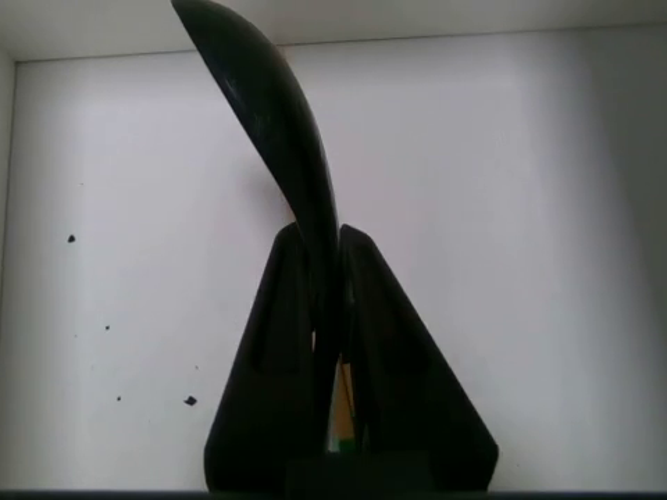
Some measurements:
From the viewpoint of this shot, is point x=118, y=364 under 28 cm away? Answer: yep
Estimate the distance from the camera to point x=635, y=99. Answer: 18.5 cm
Point x=70, y=272 closer than 30 cm to the lens? Answer: yep
Need depth of point x=168, y=25 from the camera. Answer: 17.1 cm
does point x=88, y=424 sit closer to the lens than point x=548, y=118 does Answer: yep
